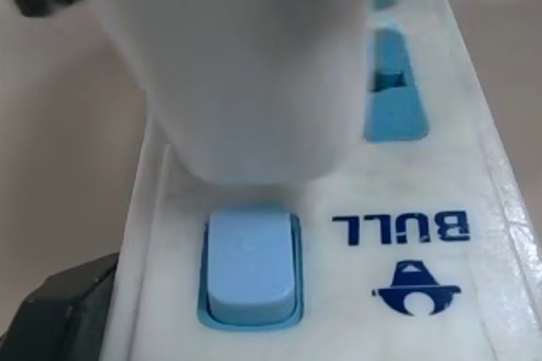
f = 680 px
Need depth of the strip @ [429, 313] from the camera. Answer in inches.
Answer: 3.3 inches
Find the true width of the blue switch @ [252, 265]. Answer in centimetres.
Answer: 1.2 centimetres
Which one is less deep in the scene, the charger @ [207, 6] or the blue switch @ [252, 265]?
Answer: the charger
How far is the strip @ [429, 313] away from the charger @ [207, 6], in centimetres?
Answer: 4.6 centimetres
